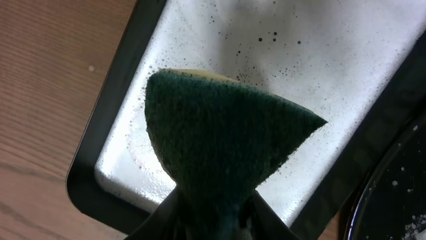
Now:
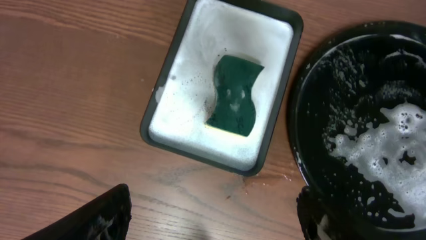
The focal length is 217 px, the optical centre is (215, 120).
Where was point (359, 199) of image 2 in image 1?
out of view
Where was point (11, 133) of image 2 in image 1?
out of view
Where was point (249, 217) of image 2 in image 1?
out of view
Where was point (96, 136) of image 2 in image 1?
[17, 154]
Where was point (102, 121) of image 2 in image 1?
[25, 132]
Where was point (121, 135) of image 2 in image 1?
[57, 159]
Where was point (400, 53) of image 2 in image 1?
out of view
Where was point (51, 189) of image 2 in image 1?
out of view
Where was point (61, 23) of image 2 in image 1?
out of view
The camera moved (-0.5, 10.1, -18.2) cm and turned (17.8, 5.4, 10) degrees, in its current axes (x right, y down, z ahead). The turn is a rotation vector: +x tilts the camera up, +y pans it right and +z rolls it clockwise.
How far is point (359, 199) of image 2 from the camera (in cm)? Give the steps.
Same point in image 1: out of view, so can't triangulate
Estimated depth ~ 34.4 cm
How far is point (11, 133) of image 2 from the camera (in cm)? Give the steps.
Same point in image 1: out of view, so can't triangulate
Estimated depth ~ 34.2 cm
